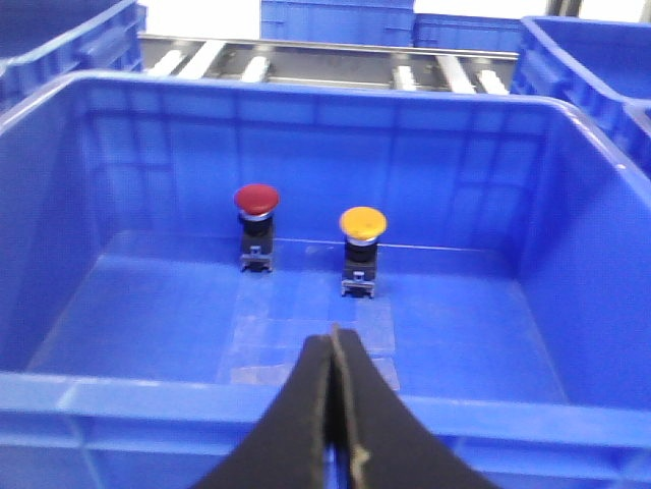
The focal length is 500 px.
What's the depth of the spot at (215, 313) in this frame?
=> ~40.5 cm
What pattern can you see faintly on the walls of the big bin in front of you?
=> A grid of lines
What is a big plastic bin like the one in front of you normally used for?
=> It's normally used for storing or carrying things.
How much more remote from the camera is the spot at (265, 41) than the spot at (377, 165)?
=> ~47.7 cm
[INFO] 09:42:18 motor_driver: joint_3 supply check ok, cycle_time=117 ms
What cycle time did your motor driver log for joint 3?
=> The logged cycle time was 117 ms.
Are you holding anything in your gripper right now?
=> No, I don't see anything held in my gripper.
